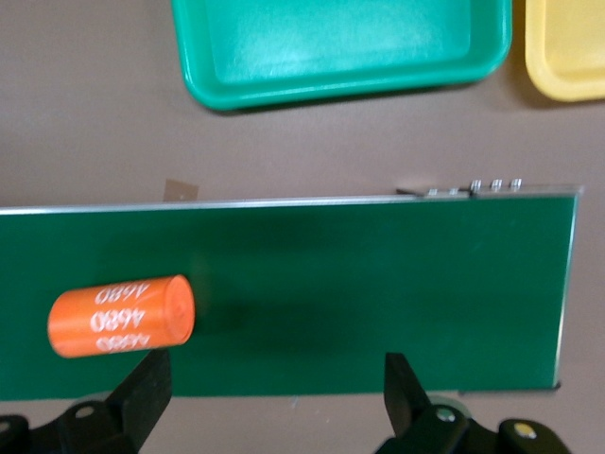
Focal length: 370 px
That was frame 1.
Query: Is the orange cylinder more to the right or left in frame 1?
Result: left
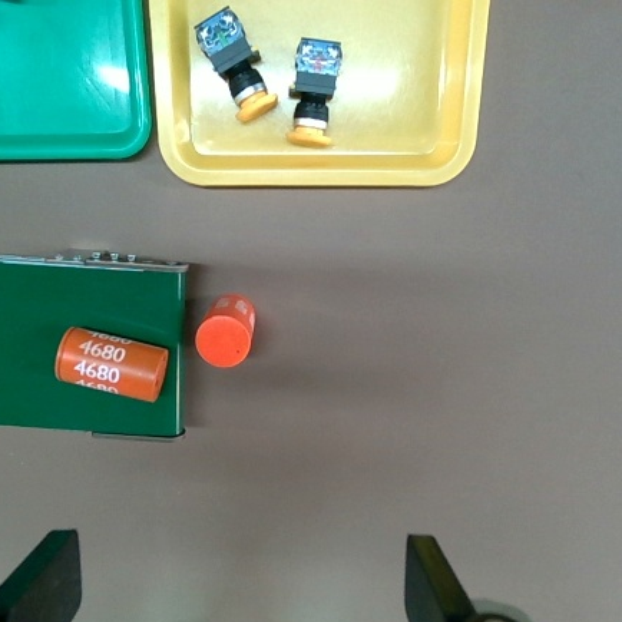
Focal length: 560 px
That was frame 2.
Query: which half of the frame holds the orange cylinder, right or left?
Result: left
